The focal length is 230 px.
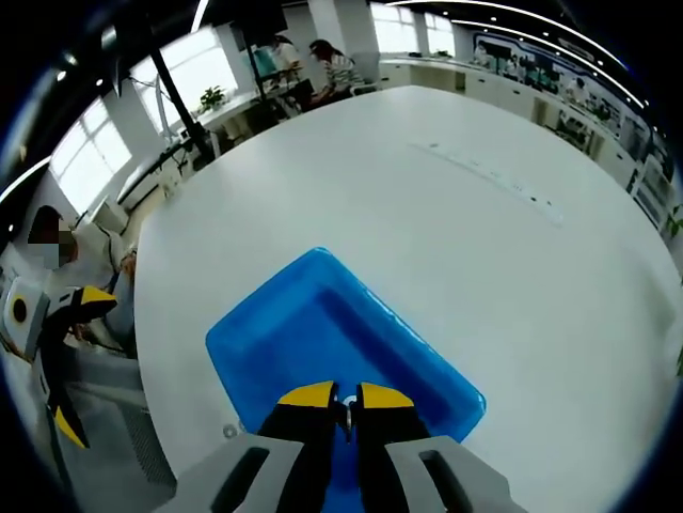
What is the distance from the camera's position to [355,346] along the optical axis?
6.97 inches

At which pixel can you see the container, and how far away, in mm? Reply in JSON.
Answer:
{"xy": [257, 322], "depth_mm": 174}

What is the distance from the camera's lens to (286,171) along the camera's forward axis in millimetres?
362

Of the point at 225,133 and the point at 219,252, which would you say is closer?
the point at 219,252

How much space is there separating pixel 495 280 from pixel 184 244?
1.455 feet

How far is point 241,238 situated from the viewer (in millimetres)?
282

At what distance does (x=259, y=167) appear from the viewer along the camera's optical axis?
15.67 inches

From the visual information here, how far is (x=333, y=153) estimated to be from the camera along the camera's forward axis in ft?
1.213

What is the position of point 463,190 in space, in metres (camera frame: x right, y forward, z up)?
(0.165, 0.262, 0.115)

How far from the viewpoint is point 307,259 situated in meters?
0.174

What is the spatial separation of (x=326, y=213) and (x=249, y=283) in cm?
12.7

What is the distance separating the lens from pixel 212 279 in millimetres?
252

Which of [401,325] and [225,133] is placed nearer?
[401,325]

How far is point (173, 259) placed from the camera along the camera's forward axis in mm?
297

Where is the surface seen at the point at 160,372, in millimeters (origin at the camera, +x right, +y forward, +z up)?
(-226, 190, -120)

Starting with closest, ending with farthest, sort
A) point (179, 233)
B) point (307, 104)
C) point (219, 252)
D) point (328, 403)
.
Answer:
point (328, 403) < point (219, 252) < point (179, 233) < point (307, 104)

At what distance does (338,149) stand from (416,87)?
2.350 feet

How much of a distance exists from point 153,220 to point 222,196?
259mm
